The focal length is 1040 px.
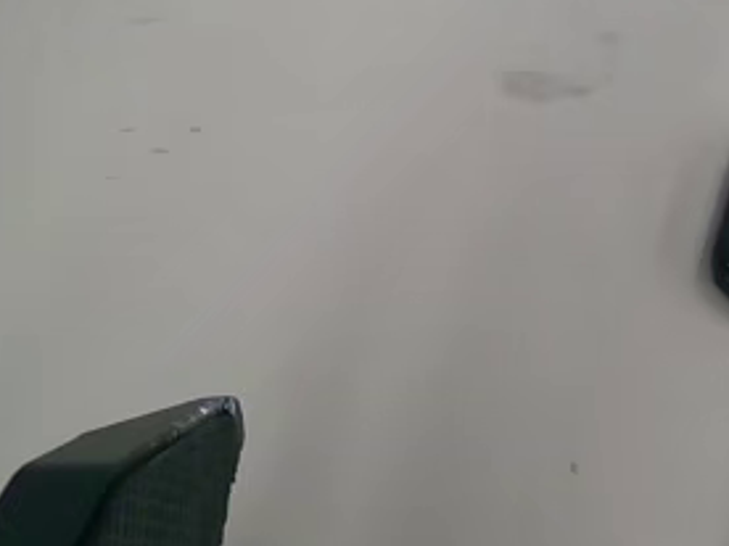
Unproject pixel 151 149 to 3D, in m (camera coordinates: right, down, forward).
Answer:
(-0.041, -0.024, 0.213)

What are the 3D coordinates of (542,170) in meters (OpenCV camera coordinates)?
(0.033, -0.019, 0.193)

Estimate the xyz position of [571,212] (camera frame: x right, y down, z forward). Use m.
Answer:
(0.037, -0.011, 0.186)

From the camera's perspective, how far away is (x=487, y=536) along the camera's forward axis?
15.6 centimetres

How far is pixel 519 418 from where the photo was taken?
0.17 metres

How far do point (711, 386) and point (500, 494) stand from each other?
3.8 cm

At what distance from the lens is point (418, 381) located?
172 millimetres

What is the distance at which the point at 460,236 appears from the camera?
0.19m

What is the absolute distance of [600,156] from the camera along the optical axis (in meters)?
0.19

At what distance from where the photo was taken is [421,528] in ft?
0.52

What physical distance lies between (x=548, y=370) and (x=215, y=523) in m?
0.08

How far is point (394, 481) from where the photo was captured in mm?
163

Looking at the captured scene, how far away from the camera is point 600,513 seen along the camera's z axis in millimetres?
154

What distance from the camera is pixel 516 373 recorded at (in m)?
0.17
